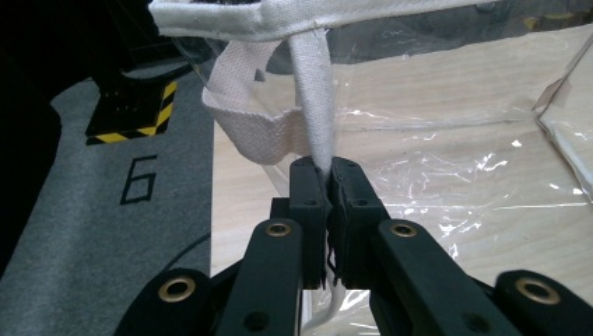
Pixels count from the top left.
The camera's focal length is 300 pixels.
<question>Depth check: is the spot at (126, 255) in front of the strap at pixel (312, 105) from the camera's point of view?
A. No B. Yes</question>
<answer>A</answer>
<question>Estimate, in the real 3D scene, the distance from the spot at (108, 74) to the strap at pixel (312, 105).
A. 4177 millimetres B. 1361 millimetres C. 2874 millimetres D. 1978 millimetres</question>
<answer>B</answer>
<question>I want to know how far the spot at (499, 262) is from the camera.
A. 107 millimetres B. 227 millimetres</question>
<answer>B</answer>
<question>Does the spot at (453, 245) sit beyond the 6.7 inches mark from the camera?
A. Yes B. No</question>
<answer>A</answer>
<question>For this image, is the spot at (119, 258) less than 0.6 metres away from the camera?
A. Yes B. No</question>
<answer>B</answer>
